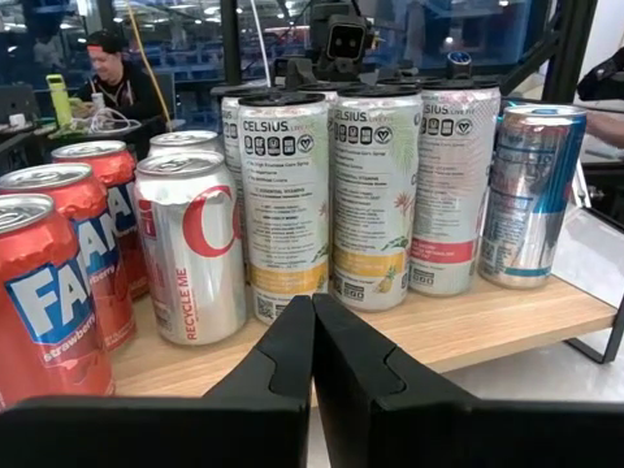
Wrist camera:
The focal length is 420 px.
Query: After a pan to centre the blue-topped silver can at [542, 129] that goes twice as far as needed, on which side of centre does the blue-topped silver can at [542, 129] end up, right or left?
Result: left
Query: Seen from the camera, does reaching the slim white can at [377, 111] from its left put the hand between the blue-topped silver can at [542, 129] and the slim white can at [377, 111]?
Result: no
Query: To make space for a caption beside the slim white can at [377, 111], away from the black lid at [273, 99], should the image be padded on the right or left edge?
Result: right
